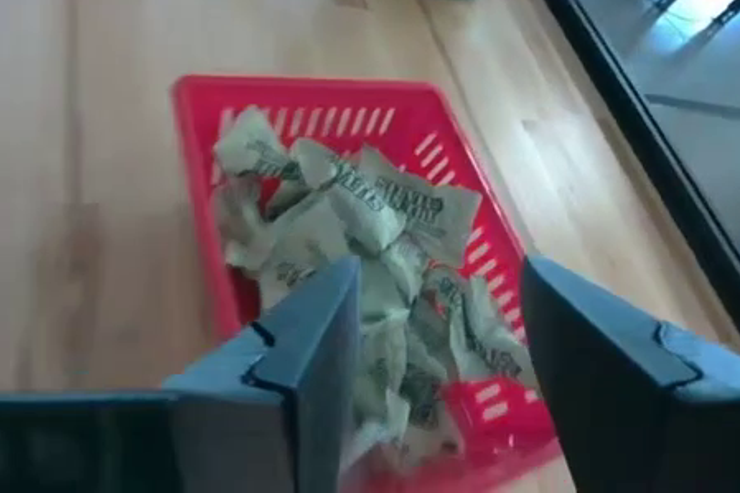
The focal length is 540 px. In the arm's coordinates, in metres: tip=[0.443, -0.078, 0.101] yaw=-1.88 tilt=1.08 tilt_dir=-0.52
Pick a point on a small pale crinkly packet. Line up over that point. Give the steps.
Small pale crinkly packet: at (374, 223)
Spot straight below the gripper: (314, 428)
Gap right in the picture ≈ 0.003 m
Gap up in the picture ≈ 0.059 m
Picture right, in the arm's axes = (cos(yaw), sin(yaw)) = (cos(-1.88), sin(-1.88)) = (-0.304, -0.953)
Picture up, in the arm's axes = (-sin(yaw), cos(yaw)) = (0.953, -0.304)
Move = gap right × picture right + gap up × picture up = 0.003 × (-0.304, -0.953) + 0.059 × (0.953, -0.304) = (0.055, -0.021) m
Target = tip + move = (0.443, -0.078) + (0.055, -0.021) = (0.498, -0.099) m
Distance to move = √(0.055² + (-0.021)²) = 0.059 m
Lined up already (within 0.02 m)? 0.059 ≥ 0.02, so no
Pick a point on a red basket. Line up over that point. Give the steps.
Red basket: at (389, 114)
Spot straight below the gripper: (314, 428)
Gap right in the picture ≈ 0.008 m
Gap up in the picture ≈ 0.119 m
Picture right, in the arm's axes = (cos(yaw), sin(yaw)) = (cos(-1.88), sin(-1.88)) = (-0.304, -0.953)
Picture up, in the arm's axes = (-sin(yaw), cos(yaw)) = (0.953, -0.304)
Move = gap right × picture right + gap up × picture up = 0.008 × (-0.304, -0.953) + 0.119 × (0.953, -0.304) = (0.111, -0.044) m
Target = tip + move = (0.443, -0.078) + (0.111, -0.044) = (0.554, -0.122) m
Distance to move = √(0.111² + (-0.044)²) = 0.119 m
Lined up already (within 0.02 m)? 0.119 ≥ 0.02, so no
